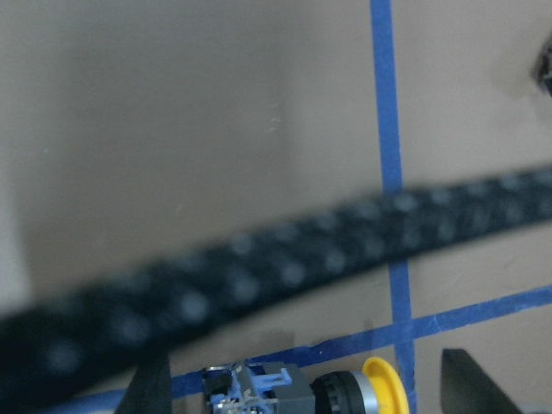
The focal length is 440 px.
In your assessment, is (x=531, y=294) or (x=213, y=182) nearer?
(x=213, y=182)

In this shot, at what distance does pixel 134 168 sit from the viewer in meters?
0.167

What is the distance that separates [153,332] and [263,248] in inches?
2.15

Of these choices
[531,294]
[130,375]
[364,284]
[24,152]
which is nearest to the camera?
[24,152]

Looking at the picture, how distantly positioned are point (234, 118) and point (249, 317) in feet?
0.272

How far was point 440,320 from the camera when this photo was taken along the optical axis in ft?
0.712

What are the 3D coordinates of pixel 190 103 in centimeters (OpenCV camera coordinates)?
(-3.3, -4.0, 17.0)

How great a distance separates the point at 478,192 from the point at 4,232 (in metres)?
0.203

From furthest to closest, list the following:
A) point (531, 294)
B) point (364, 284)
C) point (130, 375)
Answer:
point (531, 294) > point (364, 284) > point (130, 375)

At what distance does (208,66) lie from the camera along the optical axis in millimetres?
170

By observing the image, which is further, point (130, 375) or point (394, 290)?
point (394, 290)

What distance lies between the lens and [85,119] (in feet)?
0.524

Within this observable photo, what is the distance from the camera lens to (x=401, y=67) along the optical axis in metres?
0.195

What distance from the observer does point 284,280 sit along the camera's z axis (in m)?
0.190

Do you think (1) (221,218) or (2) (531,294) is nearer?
(1) (221,218)

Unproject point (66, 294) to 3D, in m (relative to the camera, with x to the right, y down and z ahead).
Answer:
(-0.078, 0.033, 0.165)

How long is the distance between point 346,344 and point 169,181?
108 mm

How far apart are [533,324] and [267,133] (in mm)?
175

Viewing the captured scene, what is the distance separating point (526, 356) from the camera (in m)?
0.237

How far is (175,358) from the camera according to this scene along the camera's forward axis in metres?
0.180

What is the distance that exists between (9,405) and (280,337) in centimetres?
10.5

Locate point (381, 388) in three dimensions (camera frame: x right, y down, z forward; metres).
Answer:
(0.043, 0.074, 0.182)

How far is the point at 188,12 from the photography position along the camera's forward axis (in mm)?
166
